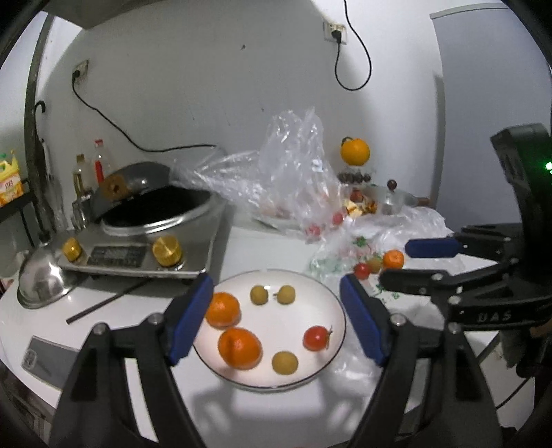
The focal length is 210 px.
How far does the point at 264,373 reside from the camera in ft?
0.57

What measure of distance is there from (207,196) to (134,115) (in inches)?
18.64

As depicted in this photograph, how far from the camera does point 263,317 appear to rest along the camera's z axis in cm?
25.1

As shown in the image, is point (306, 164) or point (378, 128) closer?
point (306, 164)

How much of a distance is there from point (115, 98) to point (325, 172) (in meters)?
0.75

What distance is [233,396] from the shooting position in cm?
15.5

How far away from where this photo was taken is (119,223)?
32.0 cm

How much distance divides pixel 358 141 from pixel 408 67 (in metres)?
0.54

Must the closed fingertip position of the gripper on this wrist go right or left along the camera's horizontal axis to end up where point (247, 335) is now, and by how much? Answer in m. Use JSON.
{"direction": "left", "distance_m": 0.026}

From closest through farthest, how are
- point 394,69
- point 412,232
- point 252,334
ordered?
point 252,334 < point 412,232 < point 394,69

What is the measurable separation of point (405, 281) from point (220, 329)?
8.29 inches

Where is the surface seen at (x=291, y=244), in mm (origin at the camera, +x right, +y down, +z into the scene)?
(34, 44, 434)

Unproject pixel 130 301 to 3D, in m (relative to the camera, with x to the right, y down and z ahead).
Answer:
(-0.233, 0.128, 0.266)

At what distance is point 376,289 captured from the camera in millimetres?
293

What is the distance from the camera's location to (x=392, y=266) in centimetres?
31.3

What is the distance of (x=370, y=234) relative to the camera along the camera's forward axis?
14.41 inches

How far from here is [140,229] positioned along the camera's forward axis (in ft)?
1.01

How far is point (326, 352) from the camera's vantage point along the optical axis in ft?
0.61

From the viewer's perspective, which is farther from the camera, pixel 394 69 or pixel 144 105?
pixel 394 69

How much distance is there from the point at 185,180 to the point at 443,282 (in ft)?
1.56

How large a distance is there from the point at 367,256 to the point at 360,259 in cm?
1.6

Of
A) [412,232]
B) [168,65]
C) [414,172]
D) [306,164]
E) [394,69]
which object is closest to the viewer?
[412,232]

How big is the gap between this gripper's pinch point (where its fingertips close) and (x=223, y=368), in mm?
126

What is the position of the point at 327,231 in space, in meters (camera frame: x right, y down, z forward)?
(0.114, 0.019, 0.443)

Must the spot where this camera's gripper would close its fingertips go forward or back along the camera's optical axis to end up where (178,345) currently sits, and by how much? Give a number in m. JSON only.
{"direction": "back", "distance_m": 0.065}

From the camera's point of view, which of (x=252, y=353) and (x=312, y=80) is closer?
(x=252, y=353)

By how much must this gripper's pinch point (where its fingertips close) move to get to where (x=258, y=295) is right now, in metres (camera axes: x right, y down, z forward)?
(-0.020, 0.061, 0.134)
